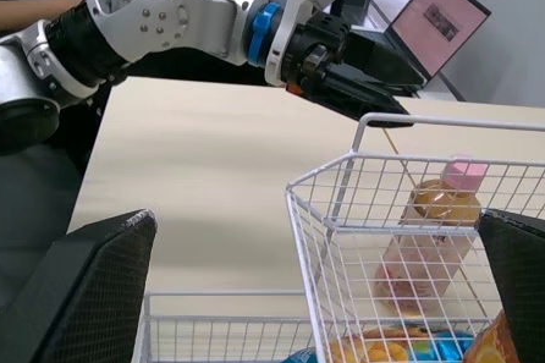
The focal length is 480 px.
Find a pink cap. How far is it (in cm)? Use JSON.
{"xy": [464, 175], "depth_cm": 35.5}
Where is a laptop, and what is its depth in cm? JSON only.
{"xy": [442, 16], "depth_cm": 112.0}
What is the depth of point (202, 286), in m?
0.419
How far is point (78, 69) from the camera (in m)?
0.372
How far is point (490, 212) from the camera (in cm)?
9.8
